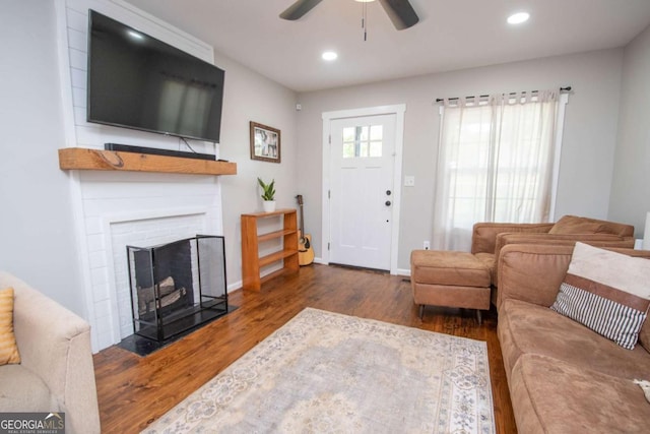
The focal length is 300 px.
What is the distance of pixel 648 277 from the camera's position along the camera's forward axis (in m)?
1.42

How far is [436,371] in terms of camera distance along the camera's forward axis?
1.83 m

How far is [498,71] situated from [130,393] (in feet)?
13.8

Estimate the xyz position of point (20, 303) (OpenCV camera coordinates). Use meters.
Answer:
(-1.34, 0.38, 1.30)

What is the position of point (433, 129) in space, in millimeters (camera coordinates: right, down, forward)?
(1289, -1041, 3525)

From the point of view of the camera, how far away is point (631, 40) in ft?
8.59

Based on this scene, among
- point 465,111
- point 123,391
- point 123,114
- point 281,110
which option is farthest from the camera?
point 281,110

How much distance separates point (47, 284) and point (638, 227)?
4301 millimetres

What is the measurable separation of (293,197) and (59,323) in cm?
327

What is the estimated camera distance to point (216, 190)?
9.76 feet

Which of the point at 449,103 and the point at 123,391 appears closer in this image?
the point at 123,391

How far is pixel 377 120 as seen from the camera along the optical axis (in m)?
3.82

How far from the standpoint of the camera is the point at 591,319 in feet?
5.03

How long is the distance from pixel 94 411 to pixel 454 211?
3.43m

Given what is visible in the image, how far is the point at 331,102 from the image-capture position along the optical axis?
13.3 ft

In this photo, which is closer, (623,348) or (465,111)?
(623,348)

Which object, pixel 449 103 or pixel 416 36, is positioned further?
pixel 449 103

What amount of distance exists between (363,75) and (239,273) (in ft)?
8.99

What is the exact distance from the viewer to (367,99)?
385 cm

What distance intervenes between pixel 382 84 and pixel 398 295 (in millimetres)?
2579

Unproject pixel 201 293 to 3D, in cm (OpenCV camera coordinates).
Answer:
(-117, 72, 280)

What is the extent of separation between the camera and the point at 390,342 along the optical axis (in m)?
2.18

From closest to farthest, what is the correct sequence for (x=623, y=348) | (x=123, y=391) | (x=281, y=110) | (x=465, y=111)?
(x=623, y=348) → (x=123, y=391) → (x=465, y=111) → (x=281, y=110)
